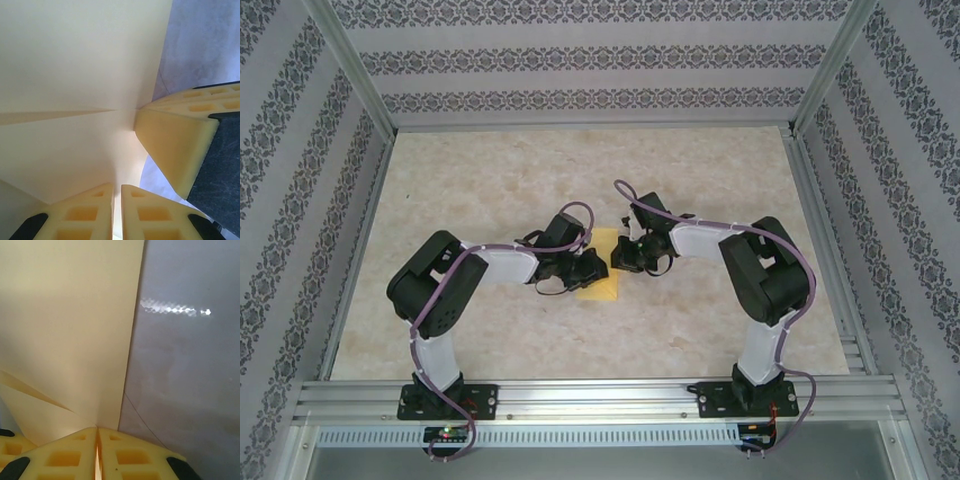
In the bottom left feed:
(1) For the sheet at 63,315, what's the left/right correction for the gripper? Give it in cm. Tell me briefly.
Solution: 1.6 centimeters to the left, approximately.
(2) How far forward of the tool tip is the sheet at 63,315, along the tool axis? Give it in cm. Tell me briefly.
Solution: Something like 1.7 centimeters.
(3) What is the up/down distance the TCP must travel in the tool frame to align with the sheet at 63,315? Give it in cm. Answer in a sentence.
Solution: You need 5.4 centimeters up.
